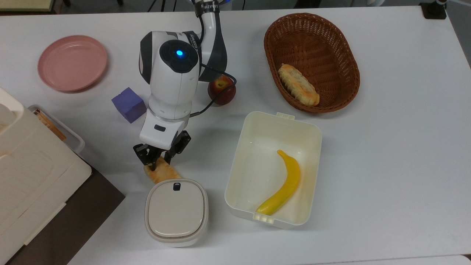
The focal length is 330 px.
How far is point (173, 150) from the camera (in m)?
0.788
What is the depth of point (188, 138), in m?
0.794
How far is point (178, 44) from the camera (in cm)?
58.3
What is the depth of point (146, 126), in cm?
64.1
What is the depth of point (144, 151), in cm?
74.6
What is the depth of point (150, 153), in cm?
79.0
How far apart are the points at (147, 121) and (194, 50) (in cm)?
16.9
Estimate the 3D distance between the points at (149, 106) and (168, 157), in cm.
21.0
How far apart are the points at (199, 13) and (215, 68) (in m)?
0.124
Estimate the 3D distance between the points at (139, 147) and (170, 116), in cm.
14.9
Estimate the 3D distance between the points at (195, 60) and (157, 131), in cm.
16.2
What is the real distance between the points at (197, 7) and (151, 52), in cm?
16.1
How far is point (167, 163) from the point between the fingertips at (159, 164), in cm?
2.1
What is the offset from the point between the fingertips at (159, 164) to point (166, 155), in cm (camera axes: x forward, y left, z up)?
-0.2, -1.7, 2.3
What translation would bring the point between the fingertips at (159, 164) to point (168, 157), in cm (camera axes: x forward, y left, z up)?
-1.3, -2.5, 2.0
